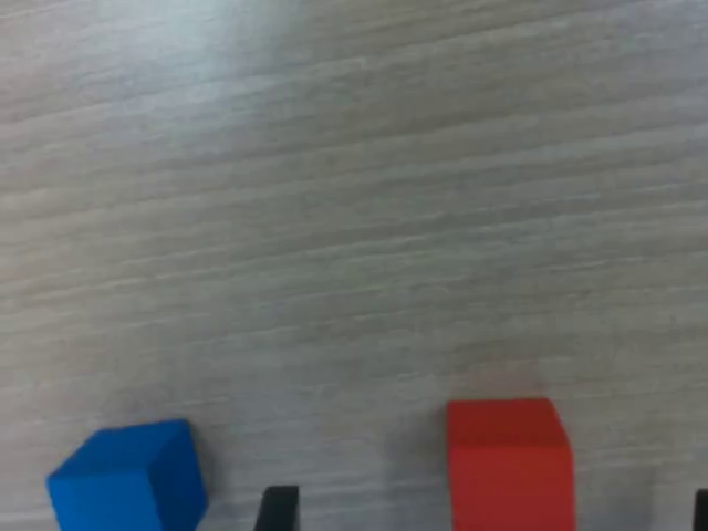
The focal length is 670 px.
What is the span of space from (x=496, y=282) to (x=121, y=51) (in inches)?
4.02

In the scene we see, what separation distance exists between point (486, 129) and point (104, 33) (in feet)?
0.296

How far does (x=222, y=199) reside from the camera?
16.2cm

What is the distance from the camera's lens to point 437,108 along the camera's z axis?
0.499 feet

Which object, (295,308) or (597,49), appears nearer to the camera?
(597,49)

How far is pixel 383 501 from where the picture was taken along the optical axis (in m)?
0.174

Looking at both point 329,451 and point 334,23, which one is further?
point 329,451

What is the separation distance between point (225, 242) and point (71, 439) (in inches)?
2.73

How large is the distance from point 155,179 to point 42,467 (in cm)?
8.5

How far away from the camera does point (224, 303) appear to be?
0.168 meters

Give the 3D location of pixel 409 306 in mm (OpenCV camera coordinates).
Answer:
(14, 9, 163)

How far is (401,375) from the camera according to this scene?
0.167 metres

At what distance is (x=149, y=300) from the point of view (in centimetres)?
17.0

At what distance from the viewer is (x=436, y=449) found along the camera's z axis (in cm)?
17.0

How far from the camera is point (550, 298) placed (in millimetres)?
158

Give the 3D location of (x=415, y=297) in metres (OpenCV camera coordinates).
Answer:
(0.015, 0.007, 0.162)

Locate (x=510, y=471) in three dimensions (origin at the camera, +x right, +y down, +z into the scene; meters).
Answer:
(0.032, 0.042, 0.140)

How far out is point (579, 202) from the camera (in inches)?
6.02

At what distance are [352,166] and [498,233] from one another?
3.7 cm

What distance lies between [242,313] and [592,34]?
102 millimetres
